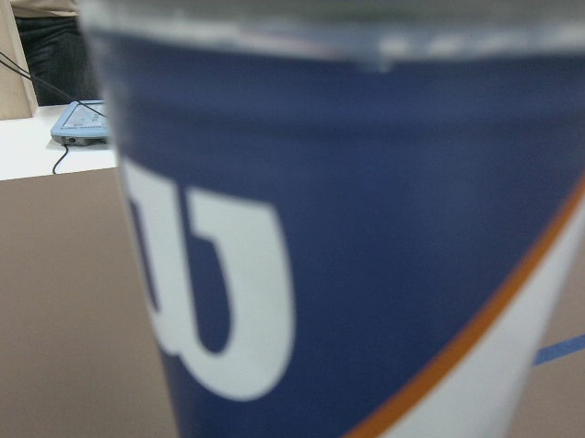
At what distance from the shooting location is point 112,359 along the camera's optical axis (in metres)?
0.28

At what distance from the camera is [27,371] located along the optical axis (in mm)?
270

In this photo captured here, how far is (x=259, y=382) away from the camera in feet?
0.56

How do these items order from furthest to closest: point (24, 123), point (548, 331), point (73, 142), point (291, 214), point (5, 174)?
1. point (24, 123)
2. point (73, 142)
3. point (5, 174)
4. point (548, 331)
5. point (291, 214)

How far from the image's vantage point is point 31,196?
0.46 m

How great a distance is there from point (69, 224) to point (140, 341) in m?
0.19

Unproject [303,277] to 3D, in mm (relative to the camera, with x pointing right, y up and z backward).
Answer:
(4, -22, -164)

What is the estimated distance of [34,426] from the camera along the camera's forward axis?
0.24 metres

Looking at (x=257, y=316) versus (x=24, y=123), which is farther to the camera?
(x=24, y=123)

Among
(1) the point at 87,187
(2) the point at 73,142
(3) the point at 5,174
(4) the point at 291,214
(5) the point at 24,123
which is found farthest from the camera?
(5) the point at 24,123

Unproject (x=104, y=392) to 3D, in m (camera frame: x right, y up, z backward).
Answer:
(-0.114, -0.105, -0.258)

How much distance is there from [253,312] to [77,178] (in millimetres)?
414

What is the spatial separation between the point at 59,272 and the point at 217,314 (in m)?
0.23

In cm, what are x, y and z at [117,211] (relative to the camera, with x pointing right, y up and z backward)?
(-18.1, 0.8, -44.2)

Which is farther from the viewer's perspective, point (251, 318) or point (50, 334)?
point (50, 334)

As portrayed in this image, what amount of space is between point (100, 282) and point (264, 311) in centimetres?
22.7

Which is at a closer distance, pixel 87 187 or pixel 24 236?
pixel 24 236

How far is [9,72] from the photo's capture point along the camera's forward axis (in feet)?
3.10

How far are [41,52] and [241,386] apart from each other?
1327mm

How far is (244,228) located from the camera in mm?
176

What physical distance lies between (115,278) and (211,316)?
0.629 feet

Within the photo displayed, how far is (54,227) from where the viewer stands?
412mm

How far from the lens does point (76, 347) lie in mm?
288
